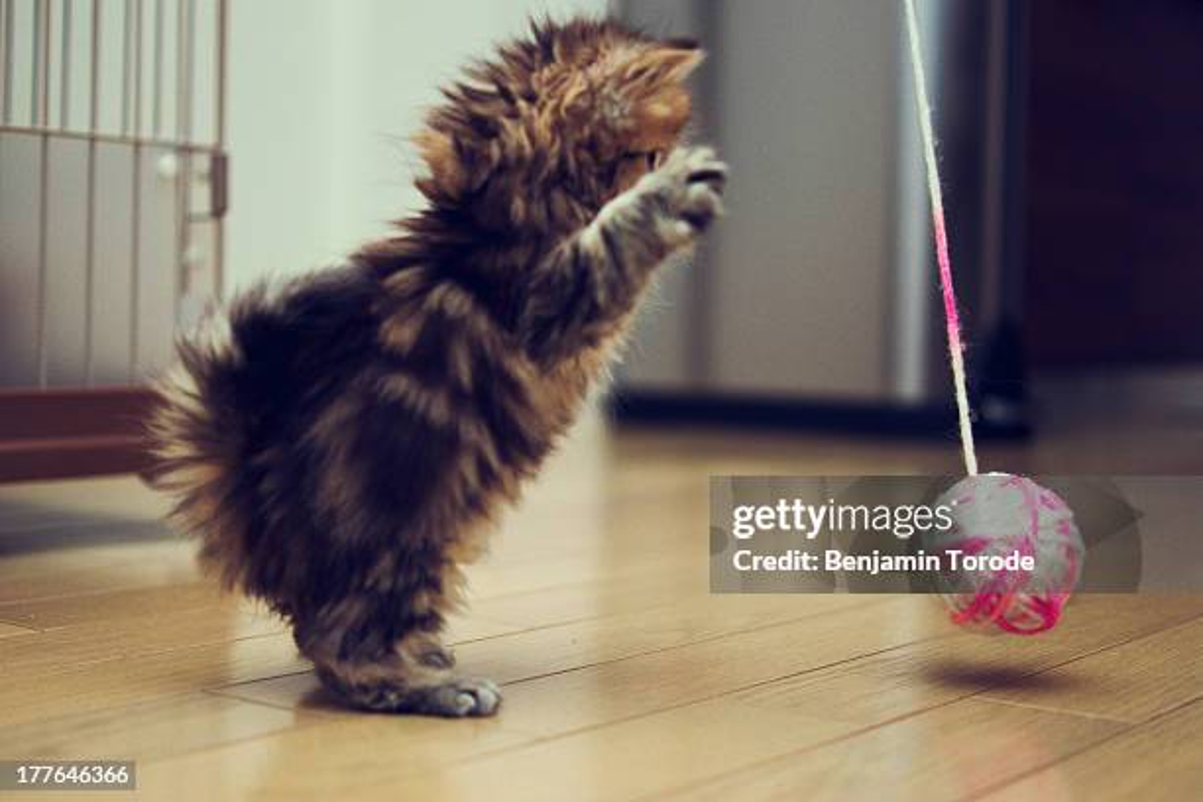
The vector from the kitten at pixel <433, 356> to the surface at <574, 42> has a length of 10 cm.
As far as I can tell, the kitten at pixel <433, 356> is 71 cm from the camera.
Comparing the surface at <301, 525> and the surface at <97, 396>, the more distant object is the surface at <97, 396>.
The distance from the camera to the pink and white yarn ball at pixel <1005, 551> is 76 cm.
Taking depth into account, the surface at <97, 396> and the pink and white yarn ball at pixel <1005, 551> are 45 cm apart.
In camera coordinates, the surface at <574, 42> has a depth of 73 cm.
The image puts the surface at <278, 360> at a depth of 73 cm.
